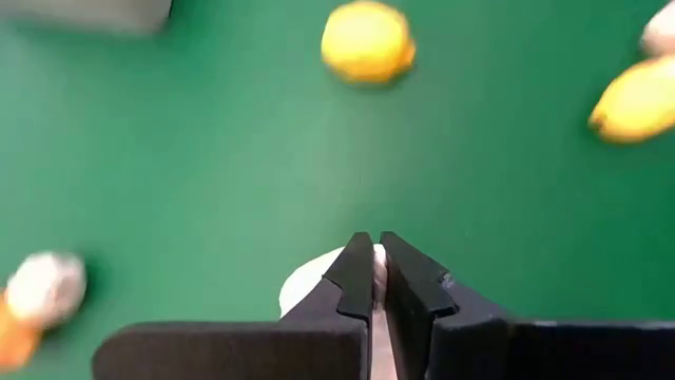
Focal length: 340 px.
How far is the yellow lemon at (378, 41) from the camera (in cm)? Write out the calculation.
Real span: about 6.7 cm
Edge pixels: (322, 41), (412, 41)
Apparent span = 412 - 322 = 90 px
Depth = focal length * real span / apparent span = 340 * 6.7 / 90 = 25.3 cm
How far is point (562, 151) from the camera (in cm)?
26.9
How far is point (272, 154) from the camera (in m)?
0.281
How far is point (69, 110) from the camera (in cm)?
29.3
